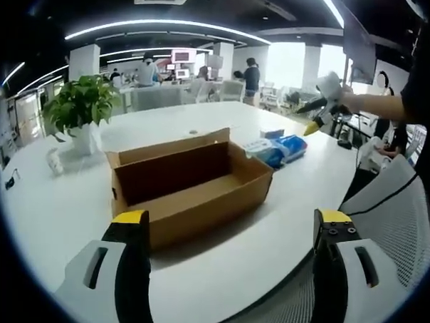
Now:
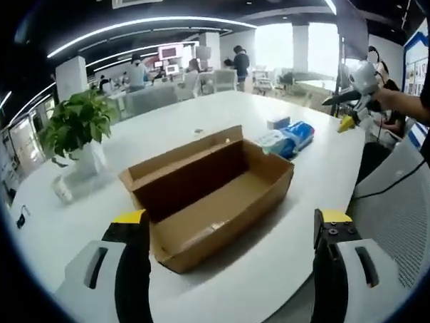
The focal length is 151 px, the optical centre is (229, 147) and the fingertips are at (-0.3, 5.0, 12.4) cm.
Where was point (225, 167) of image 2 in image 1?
[207, 165]
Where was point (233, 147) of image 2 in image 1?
[218, 147]
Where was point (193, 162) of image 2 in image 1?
[177, 153]
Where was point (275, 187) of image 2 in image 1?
[249, 187]
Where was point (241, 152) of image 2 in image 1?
[226, 154]
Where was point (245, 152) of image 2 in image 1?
[229, 154]
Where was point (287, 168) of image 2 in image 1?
[266, 172]
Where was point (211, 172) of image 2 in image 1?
[192, 167]
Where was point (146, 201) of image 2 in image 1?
[125, 181]
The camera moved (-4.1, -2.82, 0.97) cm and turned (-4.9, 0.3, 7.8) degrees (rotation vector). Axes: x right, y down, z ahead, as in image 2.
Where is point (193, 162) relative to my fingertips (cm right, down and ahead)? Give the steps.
In image 1: (177, 153)
Lens distortion: too large to triangulate
Depth by eye ≈ 30.7 cm
Right of the camera = (x - centre x) · depth / focal length = (193 - 229) · 30.7 / 151 = -7.3 cm
Down from the camera = (y - centre y) · depth / focal length = (162 - 147) · 30.7 / 151 = 3.0 cm
Offset = (right, down, depth) - fingertips = (-7.3, 3.0, 30.7) - (-0.3, 5.0, 12.4) = (-7.0, -2.0, 18.3) cm
Between the fingers? no
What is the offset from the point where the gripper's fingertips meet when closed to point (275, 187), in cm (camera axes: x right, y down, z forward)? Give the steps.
In image 1: (249, 187)
Lens distortion: too large to triangulate
Depth by eye ≈ 25.3 cm
Right of the camera ≈ 8.3 cm
Down from the camera ≈ 7.1 cm
Offset = (right, down, depth) - fingertips = (8.3, 7.1, 25.3) - (-0.3, 5.0, 12.4) = (8.6, 2.1, 12.9) cm
Between the fingers? no
